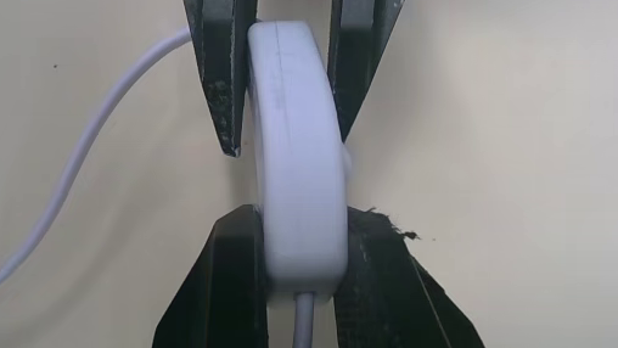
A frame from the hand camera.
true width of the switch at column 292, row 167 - 1.4 centimetres.
